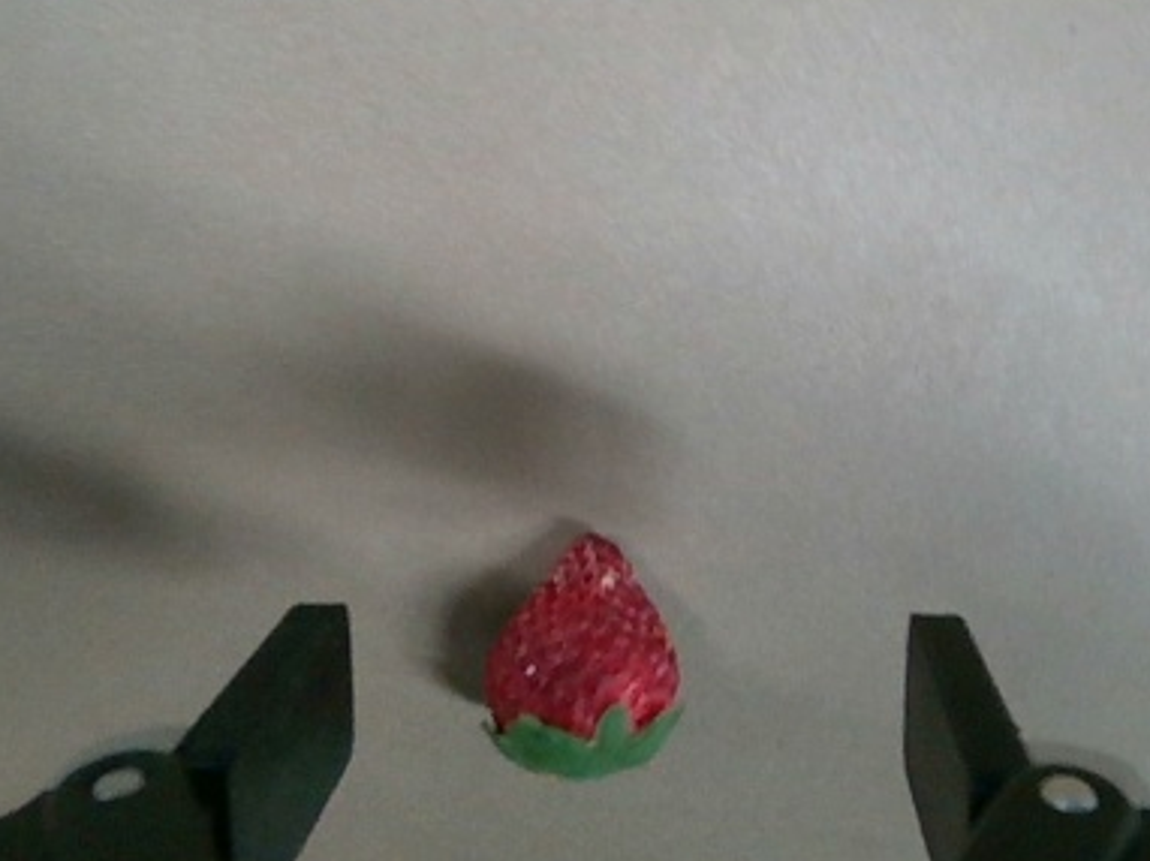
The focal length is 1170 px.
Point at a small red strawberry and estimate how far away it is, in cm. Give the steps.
Pixel: (582, 666)
Endpoints: (521, 763), (649, 603)
Apparent size = √((649 − 521)² + (763 − 603)²) = 205 px
True size ≈ 3.1 cm
Depth = focal length × true size / apparent size = 1170 × 3.1 / 205 = 17.7 cm
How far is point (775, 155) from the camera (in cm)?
19.2
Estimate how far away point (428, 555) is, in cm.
19.1
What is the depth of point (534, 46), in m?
0.18
